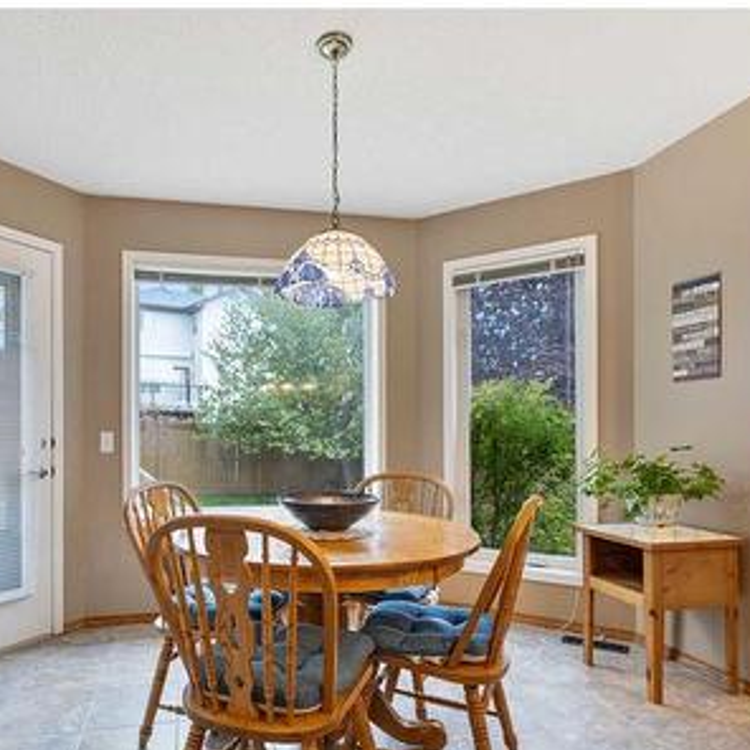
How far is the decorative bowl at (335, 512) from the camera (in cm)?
209.8
